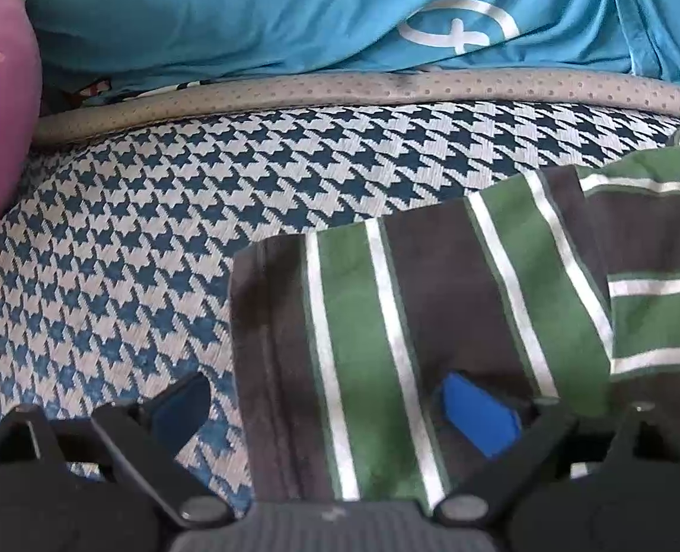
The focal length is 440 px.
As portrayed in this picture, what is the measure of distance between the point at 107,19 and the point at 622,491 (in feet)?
1.424

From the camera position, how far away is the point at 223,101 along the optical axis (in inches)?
11.43

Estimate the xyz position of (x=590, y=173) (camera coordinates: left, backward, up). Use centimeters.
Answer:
(-11.8, -18.1, 4.8)

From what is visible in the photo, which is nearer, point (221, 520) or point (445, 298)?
point (221, 520)

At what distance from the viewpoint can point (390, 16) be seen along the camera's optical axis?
251 millimetres

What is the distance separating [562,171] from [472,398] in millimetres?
128

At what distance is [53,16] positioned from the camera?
304 mm

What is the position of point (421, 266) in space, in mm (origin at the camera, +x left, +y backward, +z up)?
(-34, -185, 4)

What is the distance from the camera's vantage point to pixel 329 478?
146 millimetres

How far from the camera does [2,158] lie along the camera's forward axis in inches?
9.96

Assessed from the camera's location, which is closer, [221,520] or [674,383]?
[221,520]

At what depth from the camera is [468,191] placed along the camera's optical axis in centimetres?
20.5

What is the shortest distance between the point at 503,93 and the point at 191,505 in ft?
0.868

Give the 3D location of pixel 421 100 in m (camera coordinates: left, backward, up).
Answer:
(-0.052, -0.259, 0.110)

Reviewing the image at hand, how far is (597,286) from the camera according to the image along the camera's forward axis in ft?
0.514

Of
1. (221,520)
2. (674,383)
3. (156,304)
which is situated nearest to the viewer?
(221,520)

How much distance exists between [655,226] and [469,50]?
0.164 metres

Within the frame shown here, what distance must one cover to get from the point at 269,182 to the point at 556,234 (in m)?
0.151

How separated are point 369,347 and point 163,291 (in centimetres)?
11.1

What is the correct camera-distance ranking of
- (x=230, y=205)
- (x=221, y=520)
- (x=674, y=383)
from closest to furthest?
(x=221, y=520), (x=674, y=383), (x=230, y=205)

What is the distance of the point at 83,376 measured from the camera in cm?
19.5

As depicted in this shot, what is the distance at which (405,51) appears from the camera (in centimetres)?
26.5
